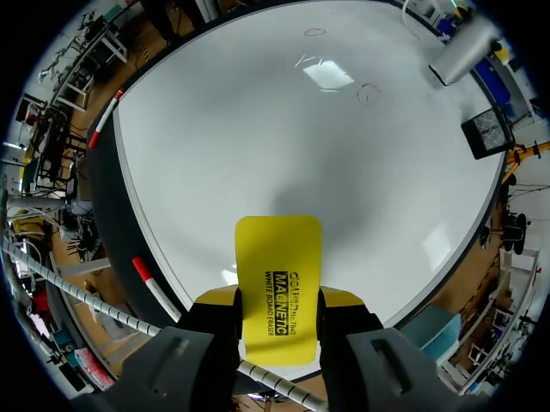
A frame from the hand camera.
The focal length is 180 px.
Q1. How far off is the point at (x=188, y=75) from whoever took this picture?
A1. 198mm.

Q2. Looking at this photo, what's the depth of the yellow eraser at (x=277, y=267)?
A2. 90mm.

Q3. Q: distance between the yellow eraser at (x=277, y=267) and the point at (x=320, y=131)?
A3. 156mm.

